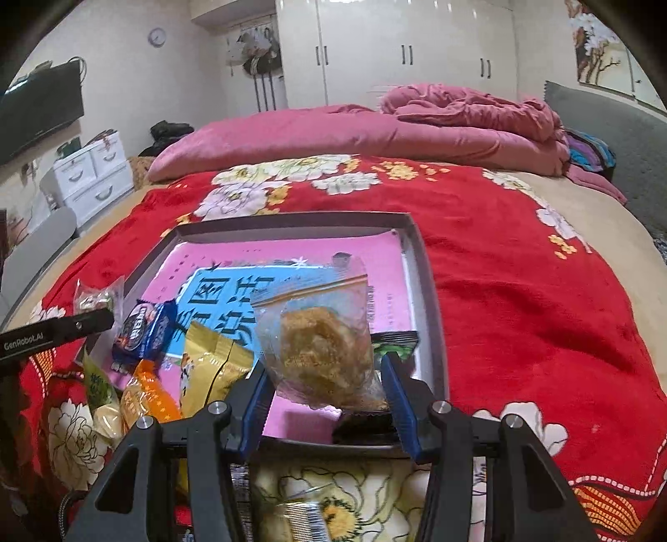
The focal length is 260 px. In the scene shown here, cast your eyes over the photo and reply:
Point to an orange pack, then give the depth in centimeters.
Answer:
[148, 395], 9.3 centimeters

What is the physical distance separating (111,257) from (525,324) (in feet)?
1.857

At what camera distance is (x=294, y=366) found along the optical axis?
3.81 inches

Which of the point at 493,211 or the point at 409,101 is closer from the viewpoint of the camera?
the point at 493,211

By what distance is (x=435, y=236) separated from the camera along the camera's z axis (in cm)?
25.9

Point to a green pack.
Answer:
(97, 387)

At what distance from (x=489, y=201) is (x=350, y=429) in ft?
1.182

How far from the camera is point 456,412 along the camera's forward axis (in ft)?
0.229

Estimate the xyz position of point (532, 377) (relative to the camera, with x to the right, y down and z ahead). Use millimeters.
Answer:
(154, 65, 142)

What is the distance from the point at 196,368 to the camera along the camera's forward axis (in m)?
0.099

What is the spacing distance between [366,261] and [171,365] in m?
0.203

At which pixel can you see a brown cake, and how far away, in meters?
(321,341), 0.096 meters

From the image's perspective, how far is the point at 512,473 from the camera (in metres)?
0.042

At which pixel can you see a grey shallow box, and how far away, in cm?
(429,292), 18.1 cm

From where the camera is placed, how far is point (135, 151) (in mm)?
1414

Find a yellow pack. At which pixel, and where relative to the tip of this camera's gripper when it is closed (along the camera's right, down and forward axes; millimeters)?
[208,370], offset (-54, -2, -31)

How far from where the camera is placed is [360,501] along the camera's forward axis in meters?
0.104

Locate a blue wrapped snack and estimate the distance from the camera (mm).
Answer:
(144, 329), 176 mm

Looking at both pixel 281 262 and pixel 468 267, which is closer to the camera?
pixel 468 267

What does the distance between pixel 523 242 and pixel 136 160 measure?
2.042 m

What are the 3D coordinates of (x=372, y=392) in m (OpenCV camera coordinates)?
(0.019, 0.045, 0.107)

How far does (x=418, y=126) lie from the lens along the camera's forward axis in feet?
1.699

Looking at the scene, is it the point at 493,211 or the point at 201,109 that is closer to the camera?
the point at 493,211
